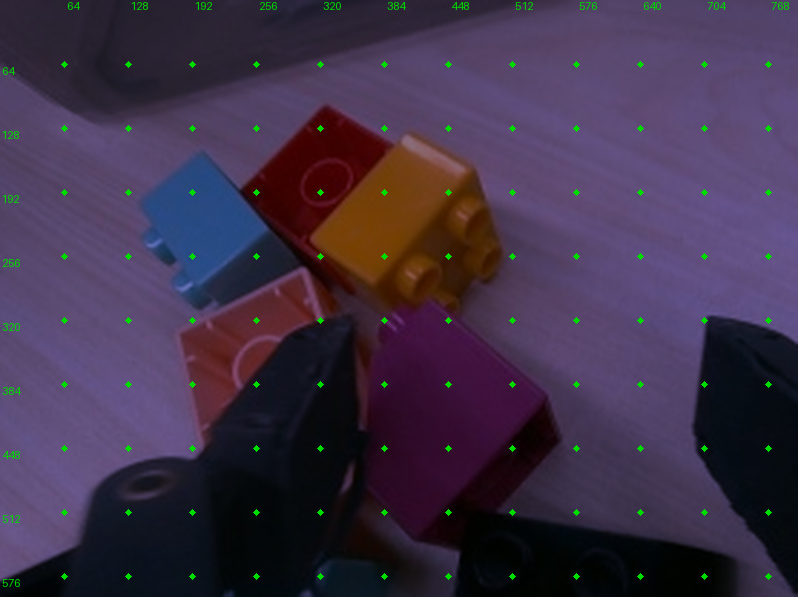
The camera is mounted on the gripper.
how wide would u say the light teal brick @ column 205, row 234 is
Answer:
approximately 20 mm
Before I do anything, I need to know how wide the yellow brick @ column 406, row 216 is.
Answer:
approximately 33 mm
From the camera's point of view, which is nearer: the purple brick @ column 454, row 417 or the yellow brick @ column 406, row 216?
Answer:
the purple brick
